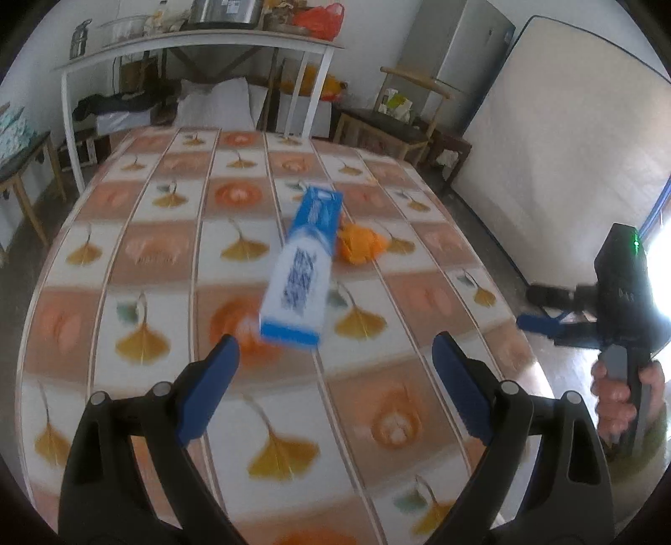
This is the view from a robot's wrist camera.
Please compute the straight-line distance between the spot at [448, 344] and the spot at [398, 411]. [cm] Answer: Around 11.9 cm.
Please compute the straight-line distance between the spot at [364, 87] and the spot at [234, 393]. [cm] Answer: Around 242.7 cm.
Please compute the straight-line distance between the spot at [232, 242] and the spot at [213, 247]. [cm] Answer: Around 2.1 cm.
From the camera's point of view, is the spot at [232, 242] more than 13 cm away? Write 1 for yes and 0 for no. Answer: 1
Identify the one closer to the camera: the spot at [448, 344] or the spot at [398, 411]. Answer: That's the spot at [448, 344].
I'd like the distance from the camera to the spot at [364, 87]. [cm] Answer: It's 187.9 cm away.
